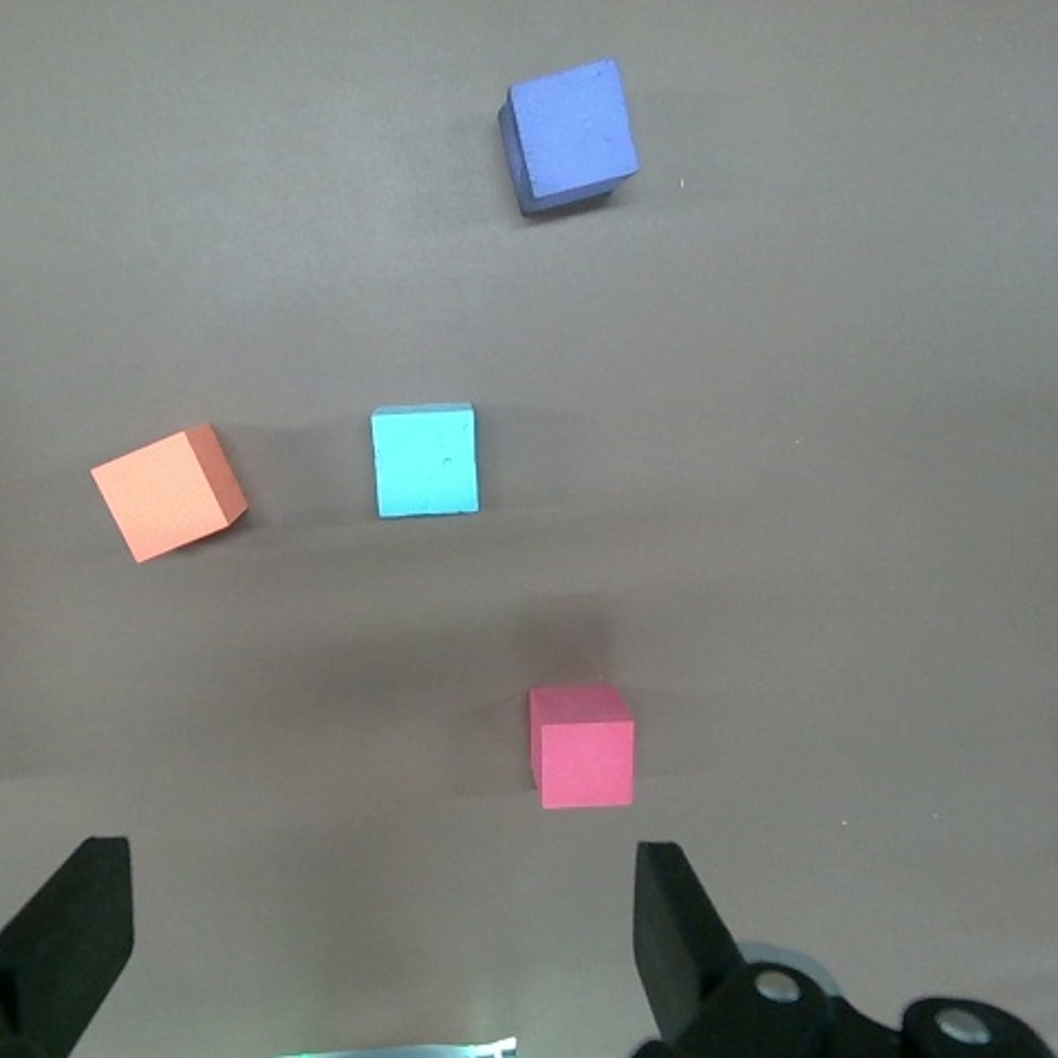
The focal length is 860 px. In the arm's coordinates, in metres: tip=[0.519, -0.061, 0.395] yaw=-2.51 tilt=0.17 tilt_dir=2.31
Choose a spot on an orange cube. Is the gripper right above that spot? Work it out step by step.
Orange cube: at (173, 494)
Where the gripper would land: (411, 496)
Gap right in the picture ≈ -0.137 m
Gap up in the picture ≈ 0.005 m
Picture right, in the arm's axes = (cos(yaw), sin(yaw)) = (cos(-2.51), sin(-2.51)) = (-0.807, -0.590)
Picture up, in the arm's axes = (-sin(yaw), cos(yaw)) = (0.590, -0.807)
Move = gap right × picture right + gap up × picture up = -0.137 × (-0.807, -0.590) + 0.005 × (0.590, -0.807) = (0.114, 0.077) m
Target = tip + move = (0.519, -0.061) + (0.114, 0.077) = (0.633, 0.016) m
Distance to move = √(0.114² + 0.077²) = 0.138 m
Lined up (within 0.02 m)? 0.138 ≥ 0.02, so no
